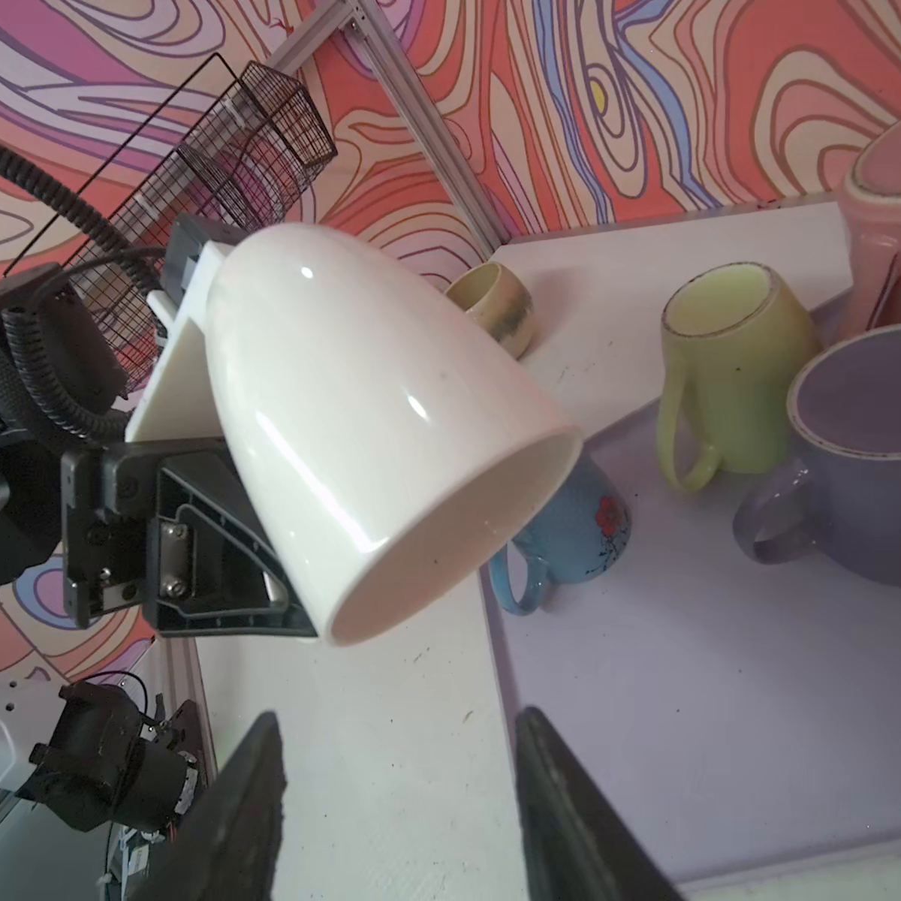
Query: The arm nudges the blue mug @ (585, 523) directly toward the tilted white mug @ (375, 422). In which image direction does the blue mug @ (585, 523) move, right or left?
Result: left
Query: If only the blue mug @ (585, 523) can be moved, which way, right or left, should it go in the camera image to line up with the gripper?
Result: left
